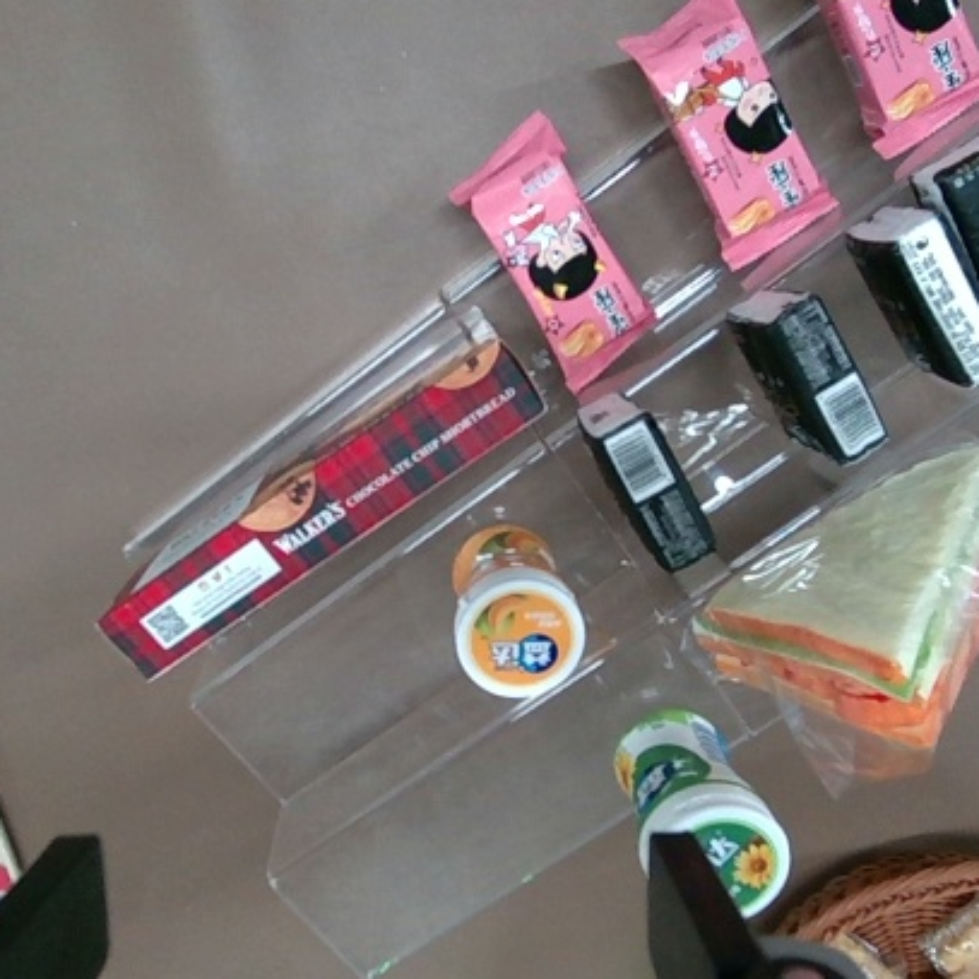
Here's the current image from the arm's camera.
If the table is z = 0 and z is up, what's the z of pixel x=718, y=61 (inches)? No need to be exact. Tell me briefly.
Measured up from the table, pixel x=718, y=61 is at 3 inches.
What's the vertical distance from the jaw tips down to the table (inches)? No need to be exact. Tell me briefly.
The fingertips are 16 inches off the table.
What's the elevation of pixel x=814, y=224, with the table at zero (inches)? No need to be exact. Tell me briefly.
Relative to the table, the height of pixel x=814, y=224 is 2 inches.
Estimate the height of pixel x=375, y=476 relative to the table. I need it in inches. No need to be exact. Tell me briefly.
Measured up from the table, pixel x=375, y=476 is at 4 inches.
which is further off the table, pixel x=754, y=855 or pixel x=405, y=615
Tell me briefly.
Of pixel x=754, y=855 and pixel x=405, y=615, pixel x=754, y=855 is higher.
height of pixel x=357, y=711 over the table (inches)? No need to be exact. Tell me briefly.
Measured up from the table, pixel x=357, y=711 is at 2 inches.
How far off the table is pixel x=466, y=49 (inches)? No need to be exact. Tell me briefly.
Measured up from the table, pixel x=466, y=49 is at 0 inches.
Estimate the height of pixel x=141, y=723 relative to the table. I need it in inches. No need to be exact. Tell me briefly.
Relative to the table, the height of pixel x=141, y=723 is 0 inches.
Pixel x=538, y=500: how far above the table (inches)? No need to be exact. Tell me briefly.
Pixel x=538, y=500 is 2 inches above the table.
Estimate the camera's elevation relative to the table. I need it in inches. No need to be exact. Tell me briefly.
The lens's height over the table is 21 inches.
